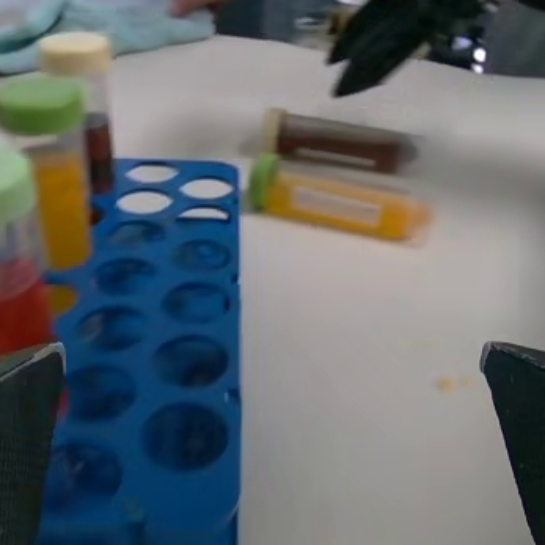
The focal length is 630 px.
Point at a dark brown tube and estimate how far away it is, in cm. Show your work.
Location: (296, 137)
Edge pixels: (334, 164), (343, 122)
Apparent span = sqrt((343 - 334)^2 + (164 - 122)^2) = 43 px
Real span: about 3.0 cm
Distance = focal length * real span / apparent span = 630 * 3.0 / 43 = 44.0 cm
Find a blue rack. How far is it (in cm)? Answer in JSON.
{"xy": [138, 533], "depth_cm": 17.2}
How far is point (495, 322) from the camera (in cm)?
30.4
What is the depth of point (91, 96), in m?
0.301
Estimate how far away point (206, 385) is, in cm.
21.1
